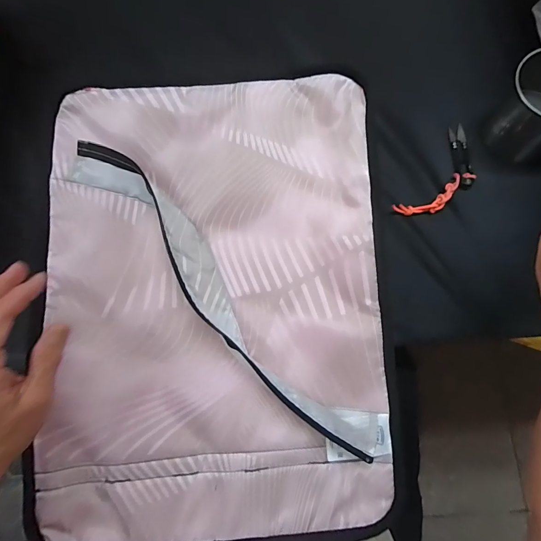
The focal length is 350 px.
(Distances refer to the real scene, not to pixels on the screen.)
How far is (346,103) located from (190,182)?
0.651ft

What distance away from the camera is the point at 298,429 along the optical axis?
37.2 cm

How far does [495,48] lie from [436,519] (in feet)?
3.970

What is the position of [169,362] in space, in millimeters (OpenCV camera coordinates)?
(-109, 100, 385)

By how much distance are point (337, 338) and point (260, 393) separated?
0.102 metres

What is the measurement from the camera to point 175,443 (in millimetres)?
366

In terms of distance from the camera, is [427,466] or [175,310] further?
[427,466]

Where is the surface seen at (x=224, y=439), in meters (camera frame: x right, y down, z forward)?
(-0.048, 0.177, 0.369)

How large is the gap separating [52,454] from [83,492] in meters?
0.049

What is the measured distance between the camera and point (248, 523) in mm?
349

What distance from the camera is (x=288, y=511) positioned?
35.6 cm

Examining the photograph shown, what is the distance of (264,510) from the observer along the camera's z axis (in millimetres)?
353

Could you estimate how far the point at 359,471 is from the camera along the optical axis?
14.12 inches

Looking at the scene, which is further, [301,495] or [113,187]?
[113,187]

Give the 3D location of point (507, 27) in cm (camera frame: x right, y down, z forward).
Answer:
(37.5, -38.5, 53.1)

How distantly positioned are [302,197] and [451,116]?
0.262m

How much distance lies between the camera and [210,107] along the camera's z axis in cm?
40.3

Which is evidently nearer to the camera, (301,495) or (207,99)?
(301,495)

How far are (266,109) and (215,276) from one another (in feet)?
0.649

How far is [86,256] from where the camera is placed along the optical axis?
38.6cm

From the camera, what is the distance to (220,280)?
15.99 inches
